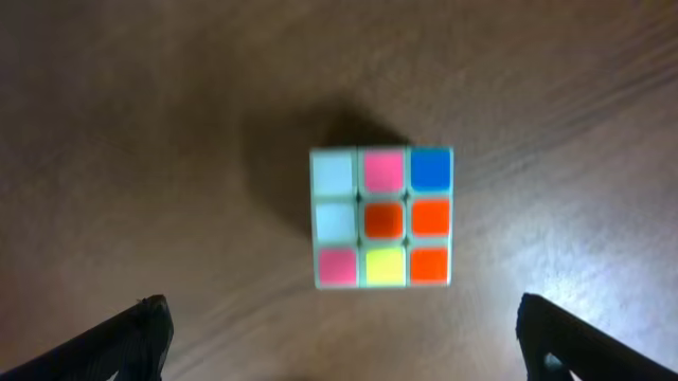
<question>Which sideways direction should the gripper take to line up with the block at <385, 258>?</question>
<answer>right</answer>
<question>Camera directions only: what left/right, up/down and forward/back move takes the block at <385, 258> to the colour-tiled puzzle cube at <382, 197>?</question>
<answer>left: 0.1cm / up: 2.5cm / back: 0.3cm</answer>
